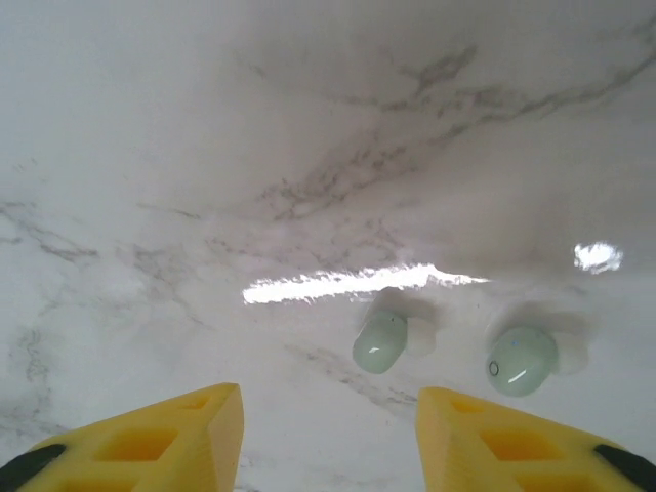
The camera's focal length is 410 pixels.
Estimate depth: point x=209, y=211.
about 135mm

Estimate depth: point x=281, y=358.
about 154mm

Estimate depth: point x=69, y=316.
about 182mm

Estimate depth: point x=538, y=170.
about 101mm

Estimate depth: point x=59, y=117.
about 136mm

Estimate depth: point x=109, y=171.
about 140mm

